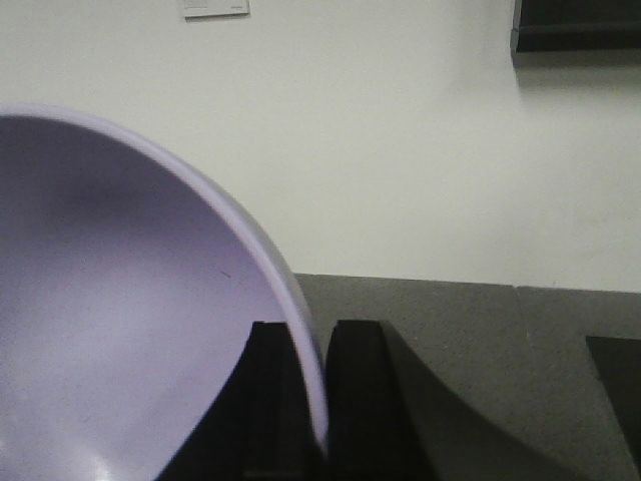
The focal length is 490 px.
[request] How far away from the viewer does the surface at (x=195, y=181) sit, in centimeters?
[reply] Approximately 9.8 centimeters
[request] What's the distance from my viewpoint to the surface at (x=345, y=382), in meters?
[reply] Approximately 0.089 meters
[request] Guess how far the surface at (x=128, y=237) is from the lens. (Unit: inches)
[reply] Approximately 6.0 inches
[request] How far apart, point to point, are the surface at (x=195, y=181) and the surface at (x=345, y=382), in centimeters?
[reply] Approximately 4.7 centimeters
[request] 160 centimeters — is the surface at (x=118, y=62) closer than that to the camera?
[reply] Yes
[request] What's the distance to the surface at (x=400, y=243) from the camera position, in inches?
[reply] Approximately 27.1 inches
